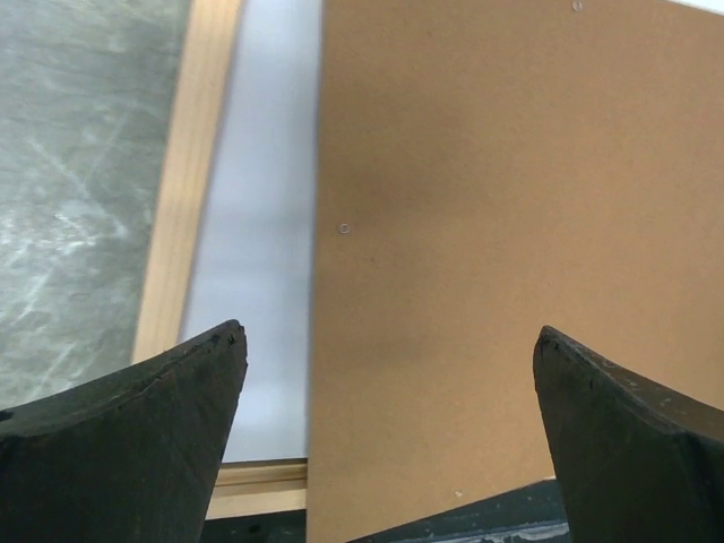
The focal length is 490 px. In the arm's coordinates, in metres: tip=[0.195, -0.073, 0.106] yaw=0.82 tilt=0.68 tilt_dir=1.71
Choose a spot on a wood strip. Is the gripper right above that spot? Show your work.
Wood strip: pixel (212, 22)
Going straight down, the gripper lands at: (302, 242)
Error right in the image ≈ -0.029 m
Error up in the image ≈ 0.093 m
Image right, in the arm's axes = (cos(yaw), sin(yaw)) = (cos(0.82), sin(0.82)) = (0.682, 0.731)
Image up, in the arm's axes = (-sin(yaw), cos(yaw)) = (-0.731, 0.682)
Move = error right · image right + error up · image up = -0.029 · (0.682, 0.731) + 0.093 · (-0.731, 0.682) = (-0.088, 0.042) m
Goal = tip + move = (0.195, -0.073) + (-0.088, 0.042) = (0.107, -0.031) m
Distance to move = √((-0.088)² + 0.042²) = 0.098 m
Lined up (within 0.02 m)? 0.098 ≥ 0.02, so no
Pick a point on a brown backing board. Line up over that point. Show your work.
Brown backing board: pixel (582, 163)
Going straight down, the gripper lands at: (302, 242)
Error right in the image ≈ 0.150 m
Error up in the image ≈ 0.032 m
Image right, in the arm's axes = (cos(yaw), sin(yaw)) = (cos(0.82), sin(0.82)) = (0.682, 0.731)
Image up, in the arm's axes = (-sin(yaw), cos(yaw)) = (-0.731, 0.682)
Move = error right · image right + error up · image up = 0.150 · (0.682, 0.731) + 0.032 · (-0.731, 0.682) = (0.079, 0.131) m
Goal = tip + move = (0.195, -0.073) + (0.079, 0.131) = (0.274, 0.058) m
Distance to move = √(0.079² + 0.131²) = 0.153 m
Already lined up (within 0.02 m)? 0.153 ≥ 0.02, so no
